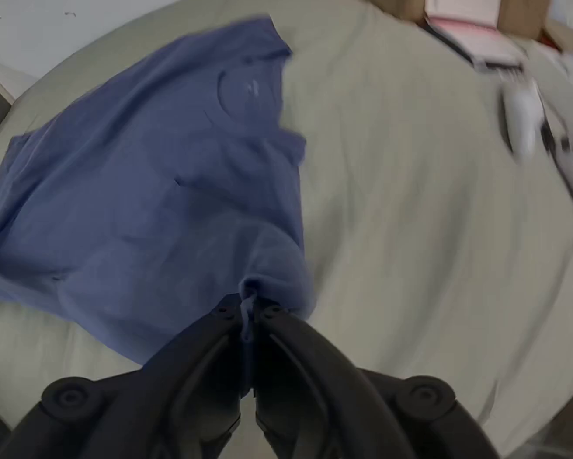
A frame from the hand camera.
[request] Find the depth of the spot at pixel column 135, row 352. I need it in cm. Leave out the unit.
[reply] 14
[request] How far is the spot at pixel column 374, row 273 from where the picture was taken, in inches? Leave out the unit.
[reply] 6
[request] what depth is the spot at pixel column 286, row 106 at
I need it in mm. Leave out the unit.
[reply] 229
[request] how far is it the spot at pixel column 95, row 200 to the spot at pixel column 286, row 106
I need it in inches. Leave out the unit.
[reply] 9
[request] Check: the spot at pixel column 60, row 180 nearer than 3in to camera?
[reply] No
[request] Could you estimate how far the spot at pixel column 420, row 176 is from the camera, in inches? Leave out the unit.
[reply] 7
